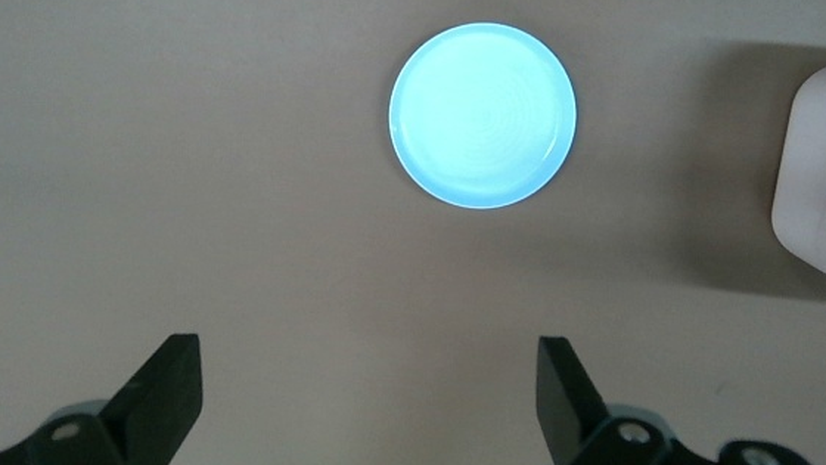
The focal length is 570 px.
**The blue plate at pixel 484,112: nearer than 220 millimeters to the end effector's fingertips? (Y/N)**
N

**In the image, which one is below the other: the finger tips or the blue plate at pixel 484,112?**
the finger tips

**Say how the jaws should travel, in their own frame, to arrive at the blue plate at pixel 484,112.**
right: 91 millimeters, up: 65 millimeters, forward: 426 millimeters

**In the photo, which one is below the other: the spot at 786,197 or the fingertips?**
the fingertips

